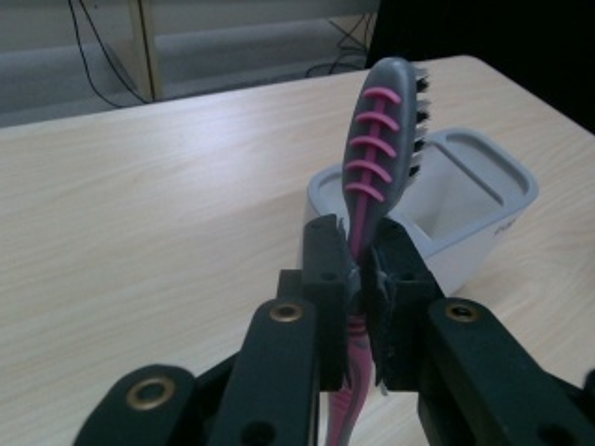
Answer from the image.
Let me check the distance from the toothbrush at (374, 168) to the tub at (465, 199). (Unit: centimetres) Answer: Approximately 22.2 centimetres.
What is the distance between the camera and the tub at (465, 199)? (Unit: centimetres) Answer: Approximately 28.3 centimetres.
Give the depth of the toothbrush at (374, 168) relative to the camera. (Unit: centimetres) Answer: Approximately 8.6 centimetres.
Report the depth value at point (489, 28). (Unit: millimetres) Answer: Approximately 1172 millimetres.
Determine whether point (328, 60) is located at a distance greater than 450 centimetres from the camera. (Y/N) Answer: N.
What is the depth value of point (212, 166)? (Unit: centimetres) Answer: Approximately 39.5 centimetres.
